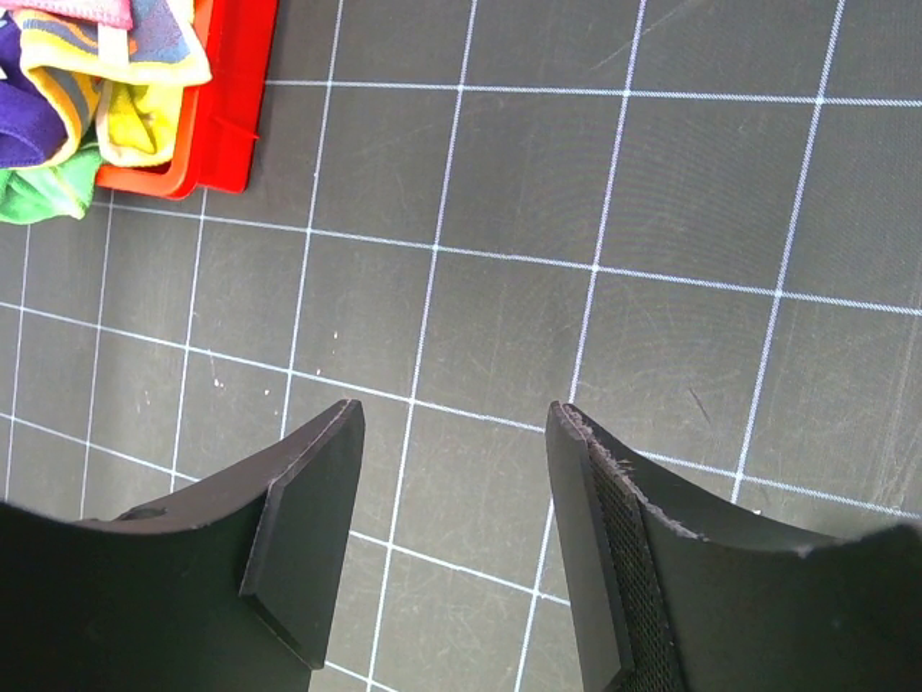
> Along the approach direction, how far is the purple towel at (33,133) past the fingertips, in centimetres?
25.5 centimetres
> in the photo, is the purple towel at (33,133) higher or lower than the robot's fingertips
higher
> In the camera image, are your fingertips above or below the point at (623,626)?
above
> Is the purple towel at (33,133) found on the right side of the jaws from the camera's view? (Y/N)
N
